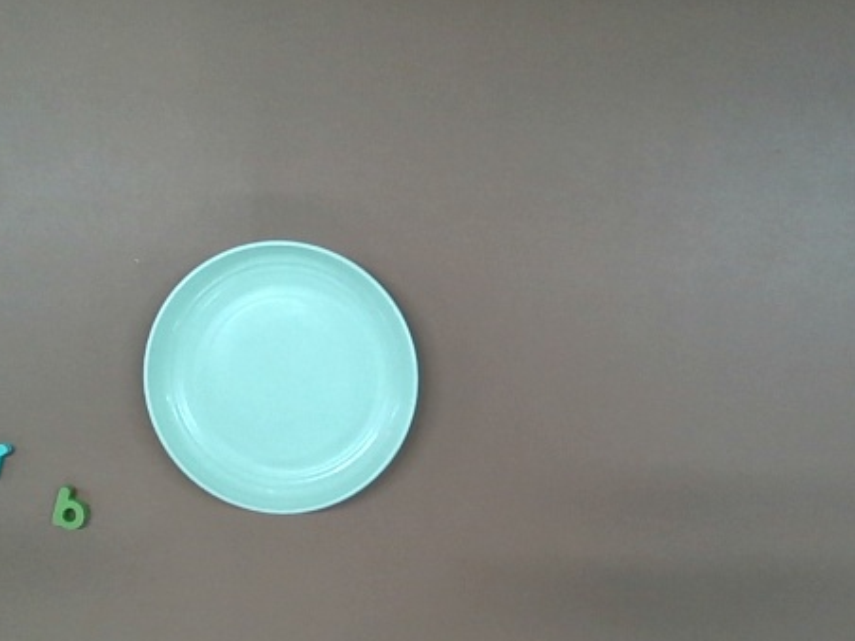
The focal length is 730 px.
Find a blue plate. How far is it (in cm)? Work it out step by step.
Pixel: (280, 360)
Opposite edges: (144, 378), (417, 378)
Apparent size = 417 − 144 = 273 px
True size ≈ 19.8 cm
Distance from the camera = focal length × true size / apparent size = 730 × 19.8 / 273 = 52.9 cm
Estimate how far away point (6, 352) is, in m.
0.559
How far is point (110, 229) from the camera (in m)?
0.542
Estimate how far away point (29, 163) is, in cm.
53.6
